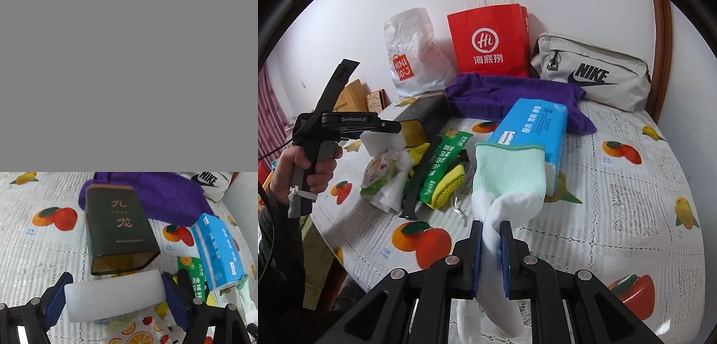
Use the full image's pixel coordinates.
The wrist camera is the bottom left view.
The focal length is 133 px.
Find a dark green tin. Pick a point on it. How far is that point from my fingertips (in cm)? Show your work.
Where the fingertips would meet: at (116, 273), depth ≈ 13.1 cm
Dark green tin: at (118, 227), depth ≈ 15.0 cm
Ahead = object depth - fingertip depth = 15.0 - 13.1 = 1.9 cm
Right of the fingertips ≈ 0.3 cm
Down from the fingertips ≈ -4.8 cm
Total distance = √(ahead² + right² + down²) = √(1.9² + 0.3² + (-4.8)²) = 5.2 cm
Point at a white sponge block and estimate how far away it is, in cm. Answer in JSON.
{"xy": [115, 301], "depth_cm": 8.6}
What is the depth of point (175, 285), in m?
0.091
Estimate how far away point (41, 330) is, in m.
0.045
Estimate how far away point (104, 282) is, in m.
0.092
